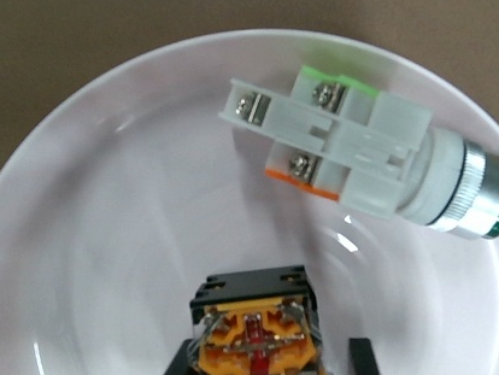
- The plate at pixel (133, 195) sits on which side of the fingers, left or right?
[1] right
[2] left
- 2
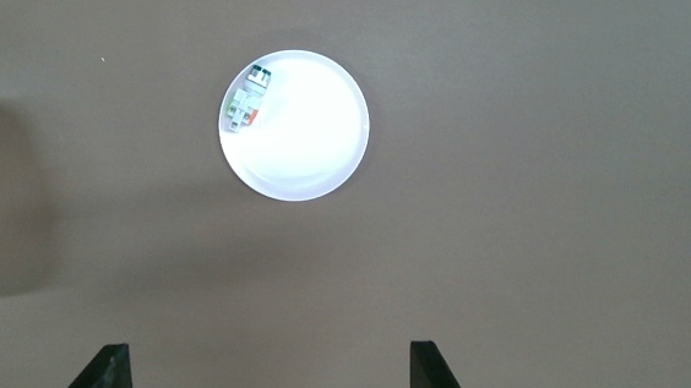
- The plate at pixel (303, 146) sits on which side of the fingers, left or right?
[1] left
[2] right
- 2
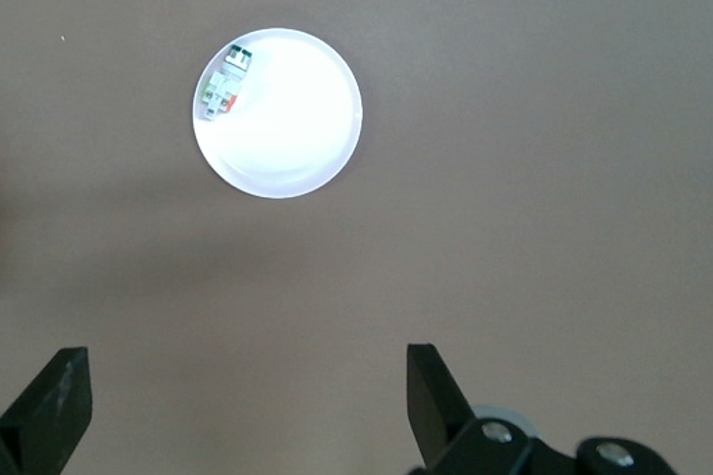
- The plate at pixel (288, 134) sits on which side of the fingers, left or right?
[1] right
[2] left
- 1
